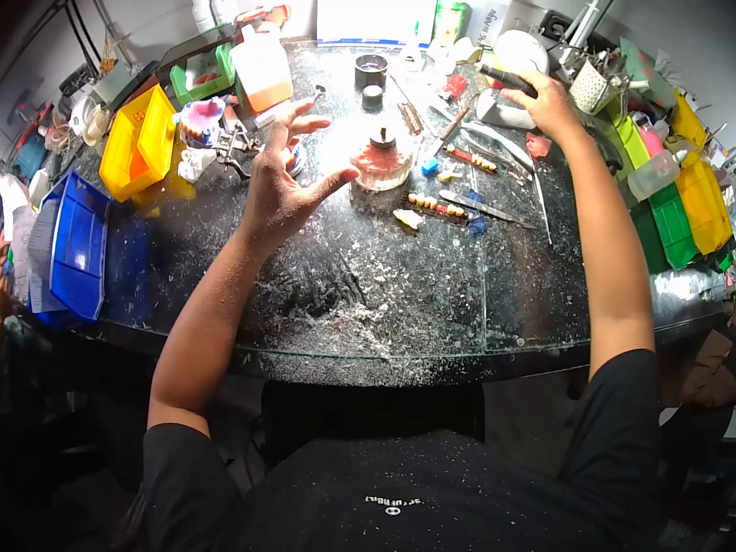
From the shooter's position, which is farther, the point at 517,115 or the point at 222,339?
the point at 517,115

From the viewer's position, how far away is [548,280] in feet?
1.027

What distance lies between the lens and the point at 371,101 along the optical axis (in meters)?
0.350

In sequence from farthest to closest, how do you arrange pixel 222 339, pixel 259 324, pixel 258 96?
1. pixel 258 96
2. pixel 259 324
3. pixel 222 339

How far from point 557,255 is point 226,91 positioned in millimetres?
579

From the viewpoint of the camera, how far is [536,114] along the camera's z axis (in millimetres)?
271

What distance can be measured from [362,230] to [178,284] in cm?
24.8

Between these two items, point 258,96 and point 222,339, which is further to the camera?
point 258,96

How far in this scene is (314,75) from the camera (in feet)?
1.256

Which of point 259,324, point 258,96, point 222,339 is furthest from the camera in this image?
point 258,96

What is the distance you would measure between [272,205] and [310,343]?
148 millimetres

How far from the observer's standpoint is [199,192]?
33.2cm

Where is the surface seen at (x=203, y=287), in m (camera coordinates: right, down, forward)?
(-0.164, 0.012, 0.247)

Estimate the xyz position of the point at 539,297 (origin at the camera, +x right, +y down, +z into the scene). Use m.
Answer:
(0.214, 0.028, 0.309)

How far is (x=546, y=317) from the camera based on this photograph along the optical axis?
0.303m

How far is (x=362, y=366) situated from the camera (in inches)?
11.55

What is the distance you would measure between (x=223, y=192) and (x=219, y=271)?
0.146m

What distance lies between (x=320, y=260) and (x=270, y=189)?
0.107 m

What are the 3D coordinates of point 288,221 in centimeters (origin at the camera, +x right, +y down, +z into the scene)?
(-7.2, -4.8, 24.6)

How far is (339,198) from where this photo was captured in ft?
1.084

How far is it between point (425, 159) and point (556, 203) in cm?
20.8

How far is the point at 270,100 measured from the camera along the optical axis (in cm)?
35.3
